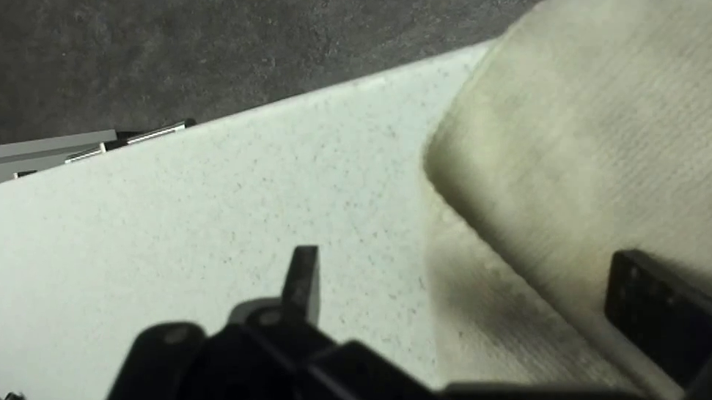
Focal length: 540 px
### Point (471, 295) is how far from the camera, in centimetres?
Maybe 18.1cm.

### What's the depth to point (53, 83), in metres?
It's roughly 2.568m from the lens.

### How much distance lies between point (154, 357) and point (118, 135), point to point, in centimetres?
I get 234.0cm.

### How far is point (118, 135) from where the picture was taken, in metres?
Point (118, 135) sits about 2.224m away.

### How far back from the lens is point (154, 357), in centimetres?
It's roughly 10.2cm from the lens.

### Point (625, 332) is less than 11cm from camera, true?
No

